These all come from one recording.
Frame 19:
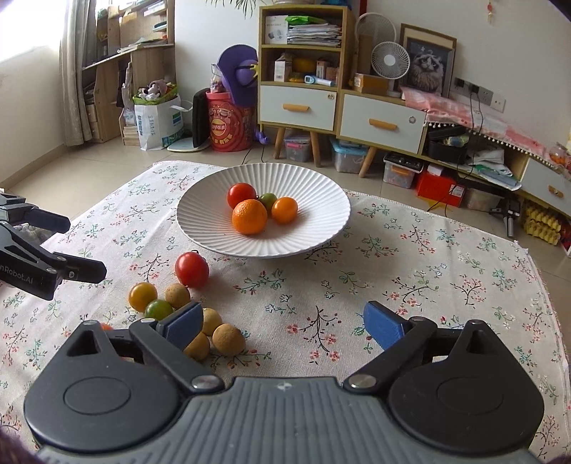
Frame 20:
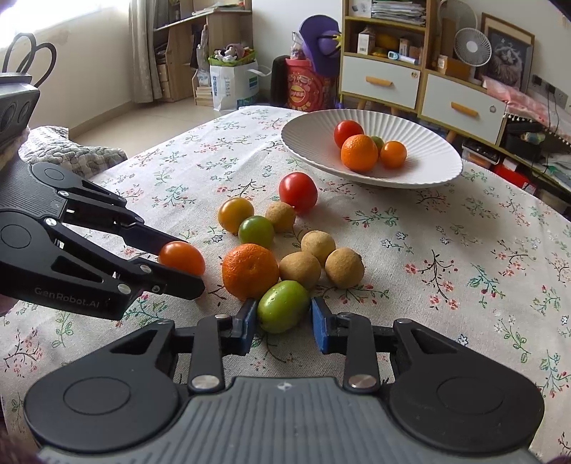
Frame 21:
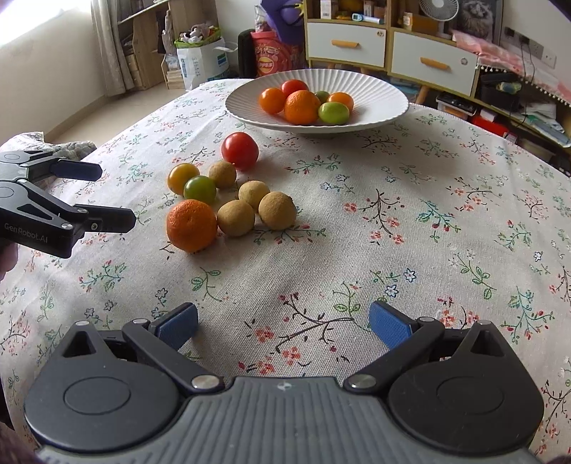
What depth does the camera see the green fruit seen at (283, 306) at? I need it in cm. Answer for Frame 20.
13.2 centimetres.
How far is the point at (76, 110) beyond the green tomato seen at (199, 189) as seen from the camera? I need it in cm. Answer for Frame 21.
127.9 centimetres.
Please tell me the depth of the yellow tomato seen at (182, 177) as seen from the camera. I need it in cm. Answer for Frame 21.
21.2 centimetres.
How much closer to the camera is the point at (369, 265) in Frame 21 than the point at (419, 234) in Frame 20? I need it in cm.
4.4 centimetres.
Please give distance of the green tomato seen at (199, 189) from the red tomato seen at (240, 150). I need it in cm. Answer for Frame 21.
5.1 centimetres.
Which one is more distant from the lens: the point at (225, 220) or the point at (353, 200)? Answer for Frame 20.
The point at (353, 200).
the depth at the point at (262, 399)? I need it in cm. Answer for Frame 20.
4.9 centimetres.
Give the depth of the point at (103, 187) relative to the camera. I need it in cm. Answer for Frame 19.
111.5 centimetres.
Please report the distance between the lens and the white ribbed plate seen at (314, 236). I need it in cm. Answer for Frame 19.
27.5 centimetres.
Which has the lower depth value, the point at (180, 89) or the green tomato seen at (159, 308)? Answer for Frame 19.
The green tomato seen at (159, 308).
